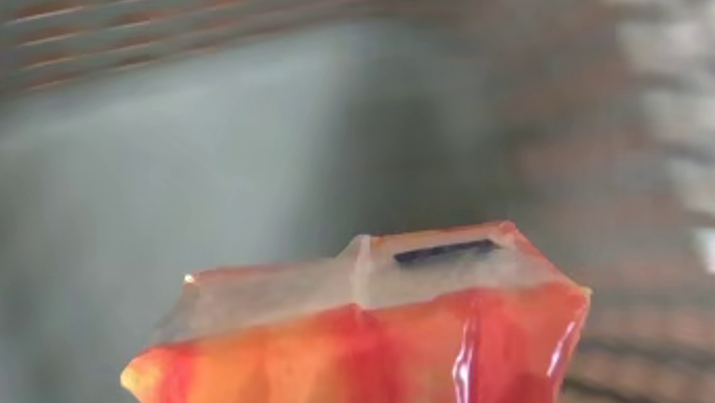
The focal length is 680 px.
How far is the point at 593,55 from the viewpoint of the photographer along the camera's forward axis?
33.8 cm

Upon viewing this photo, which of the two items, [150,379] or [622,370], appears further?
[622,370]

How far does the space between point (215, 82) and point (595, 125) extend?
20.0 centimetres

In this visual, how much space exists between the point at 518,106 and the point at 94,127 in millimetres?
234

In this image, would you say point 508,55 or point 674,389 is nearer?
point 674,389

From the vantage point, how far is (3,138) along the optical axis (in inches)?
12.09

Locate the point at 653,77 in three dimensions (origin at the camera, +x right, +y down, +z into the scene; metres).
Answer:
(0.139, -0.058, 0.315)

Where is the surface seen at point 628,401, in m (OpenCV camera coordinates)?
(0.132, 0.097, 0.332)

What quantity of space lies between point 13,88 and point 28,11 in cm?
6.9

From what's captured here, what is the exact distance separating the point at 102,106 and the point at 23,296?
0.312 feet

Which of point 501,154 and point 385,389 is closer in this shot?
point 385,389

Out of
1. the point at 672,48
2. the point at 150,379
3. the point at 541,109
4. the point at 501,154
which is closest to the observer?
the point at 150,379

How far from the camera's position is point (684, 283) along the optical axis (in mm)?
335

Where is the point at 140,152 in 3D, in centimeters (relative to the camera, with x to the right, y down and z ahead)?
(-10.7, -2.4, 33.1)

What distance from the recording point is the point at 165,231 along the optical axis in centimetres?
33.2

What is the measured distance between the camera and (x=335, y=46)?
380 millimetres

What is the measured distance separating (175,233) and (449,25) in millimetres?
199

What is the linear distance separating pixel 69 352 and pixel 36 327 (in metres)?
0.019

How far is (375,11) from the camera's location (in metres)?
0.370

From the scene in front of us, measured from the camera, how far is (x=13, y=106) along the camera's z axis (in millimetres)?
305

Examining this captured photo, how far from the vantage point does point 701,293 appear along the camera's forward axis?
0.328m

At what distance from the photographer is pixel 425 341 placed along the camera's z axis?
0.072 metres

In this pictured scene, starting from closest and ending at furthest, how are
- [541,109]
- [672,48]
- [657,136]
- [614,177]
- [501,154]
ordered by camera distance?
[672,48]
[657,136]
[614,177]
[541,109]
[501,154]
